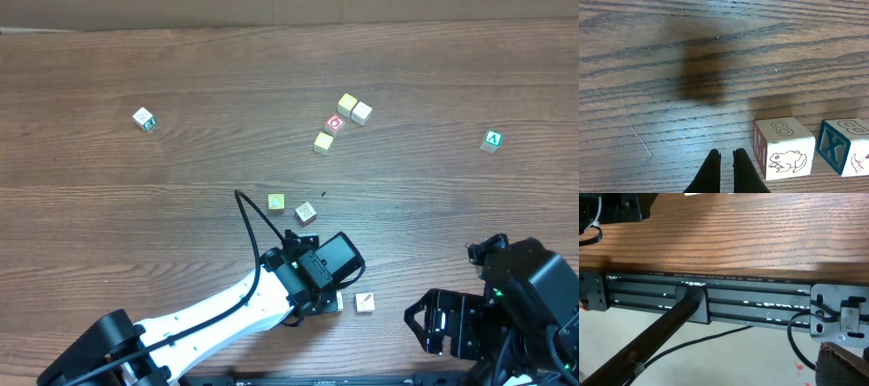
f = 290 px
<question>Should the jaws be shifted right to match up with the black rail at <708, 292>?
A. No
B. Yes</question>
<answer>B.</answer>
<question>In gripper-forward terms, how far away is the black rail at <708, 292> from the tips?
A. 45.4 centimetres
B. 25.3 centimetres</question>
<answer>B.</answer>
